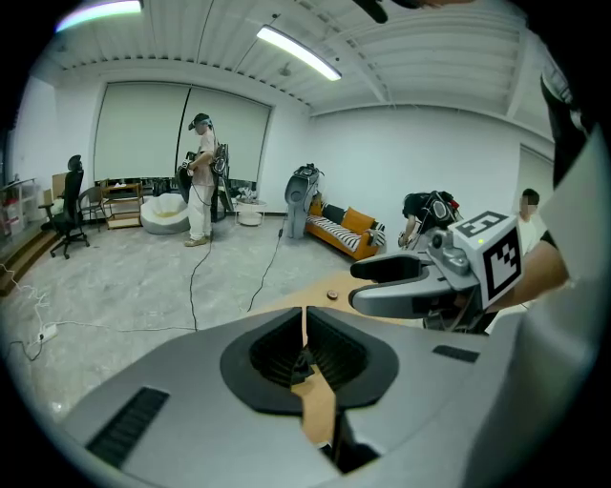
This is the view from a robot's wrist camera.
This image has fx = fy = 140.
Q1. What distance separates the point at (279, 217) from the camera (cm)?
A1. 351.6

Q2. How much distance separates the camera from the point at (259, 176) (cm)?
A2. 308.3

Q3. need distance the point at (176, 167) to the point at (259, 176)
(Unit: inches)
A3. 67.7

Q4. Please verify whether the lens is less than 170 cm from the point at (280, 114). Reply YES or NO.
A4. NO

